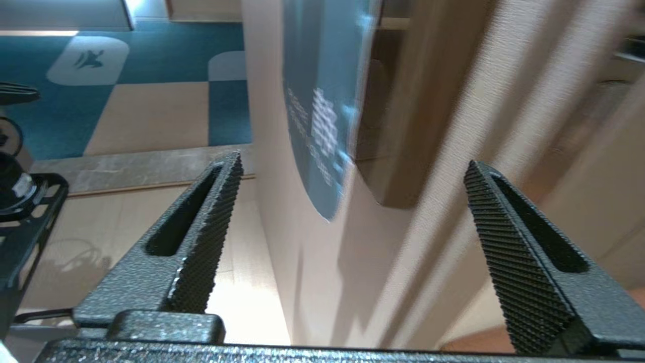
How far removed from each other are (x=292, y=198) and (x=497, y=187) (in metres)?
0.474

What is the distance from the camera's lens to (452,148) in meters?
0.144

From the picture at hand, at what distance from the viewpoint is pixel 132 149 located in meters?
1.460

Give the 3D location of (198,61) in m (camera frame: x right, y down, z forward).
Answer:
(-0.824, -0.804, 2.139)

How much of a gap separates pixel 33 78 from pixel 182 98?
2.911 ft

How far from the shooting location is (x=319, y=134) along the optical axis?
15.0 cm

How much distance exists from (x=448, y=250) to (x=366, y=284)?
12.9cm

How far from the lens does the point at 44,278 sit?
102.1 centimetres

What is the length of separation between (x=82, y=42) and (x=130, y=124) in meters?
1.157

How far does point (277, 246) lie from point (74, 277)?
2.278ft

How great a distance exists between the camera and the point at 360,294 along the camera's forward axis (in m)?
0.307

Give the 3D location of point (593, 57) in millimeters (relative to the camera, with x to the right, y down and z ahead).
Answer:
(84, -39, 100)

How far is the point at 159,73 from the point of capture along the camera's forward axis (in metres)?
1.979

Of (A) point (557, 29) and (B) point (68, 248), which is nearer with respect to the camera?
(A) point (557, 29)

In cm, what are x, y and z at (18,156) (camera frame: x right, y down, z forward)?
(-54.0, -4.6, 57.1)

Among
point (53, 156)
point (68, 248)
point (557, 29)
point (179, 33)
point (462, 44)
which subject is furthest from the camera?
point (179, 33)

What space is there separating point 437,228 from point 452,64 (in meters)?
0.084

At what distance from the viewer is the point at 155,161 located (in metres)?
1.402

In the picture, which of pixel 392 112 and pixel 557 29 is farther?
pixel 392 112

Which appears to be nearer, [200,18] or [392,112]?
[392,112]

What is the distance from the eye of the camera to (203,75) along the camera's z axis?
1.996m

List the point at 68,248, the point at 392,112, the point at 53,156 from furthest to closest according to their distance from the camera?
the point at 53,156 > the point at 68,248 > the point at 392,112

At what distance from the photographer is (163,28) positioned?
2.492m
